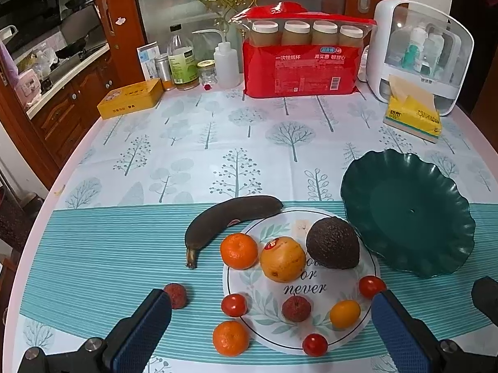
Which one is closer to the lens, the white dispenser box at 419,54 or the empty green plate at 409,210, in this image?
empty green plate
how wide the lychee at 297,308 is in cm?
3.3
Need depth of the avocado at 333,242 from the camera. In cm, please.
27.9
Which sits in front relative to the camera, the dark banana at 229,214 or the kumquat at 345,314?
kumquat
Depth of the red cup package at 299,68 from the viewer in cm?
48.1
